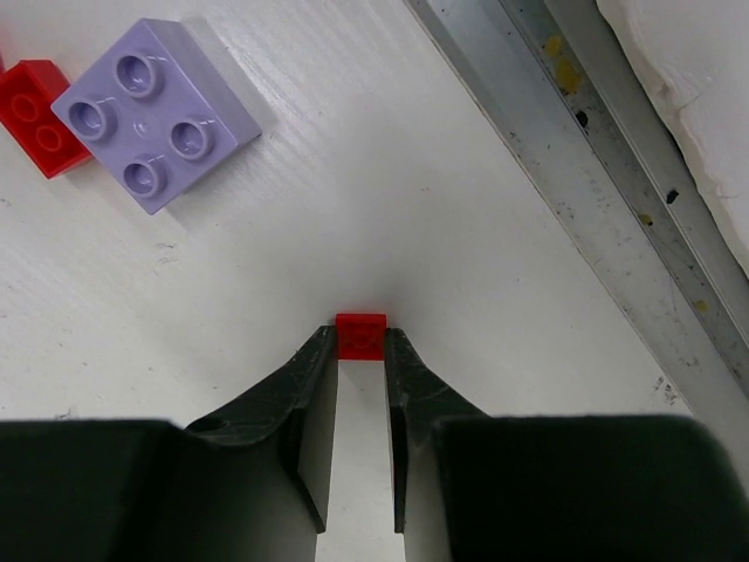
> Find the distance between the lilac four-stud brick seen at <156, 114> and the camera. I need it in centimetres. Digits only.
10
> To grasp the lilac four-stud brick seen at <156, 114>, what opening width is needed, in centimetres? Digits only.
4
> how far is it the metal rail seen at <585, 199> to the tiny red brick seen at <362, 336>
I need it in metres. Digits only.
0.08
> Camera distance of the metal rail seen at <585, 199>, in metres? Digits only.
0.14
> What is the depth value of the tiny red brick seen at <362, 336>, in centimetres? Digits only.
15
